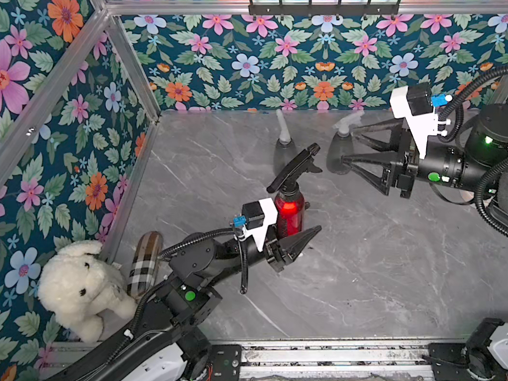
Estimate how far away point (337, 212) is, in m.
0.989
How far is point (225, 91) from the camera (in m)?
1.201
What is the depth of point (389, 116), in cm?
122.7
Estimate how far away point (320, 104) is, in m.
1.243
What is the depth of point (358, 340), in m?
0.801
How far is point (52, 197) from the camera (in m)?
0.797
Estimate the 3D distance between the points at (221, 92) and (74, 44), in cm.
45.3
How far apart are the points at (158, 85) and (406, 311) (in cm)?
100.8
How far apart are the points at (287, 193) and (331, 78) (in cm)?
72.8
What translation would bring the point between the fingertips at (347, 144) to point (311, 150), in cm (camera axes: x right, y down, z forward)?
-5.2, 0.8, -2.2
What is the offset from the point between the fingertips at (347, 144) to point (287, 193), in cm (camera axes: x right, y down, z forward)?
-8.6, 7.0, -1.0
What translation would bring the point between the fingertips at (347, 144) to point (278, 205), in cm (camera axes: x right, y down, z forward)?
-10.2, 9.2, 1.7
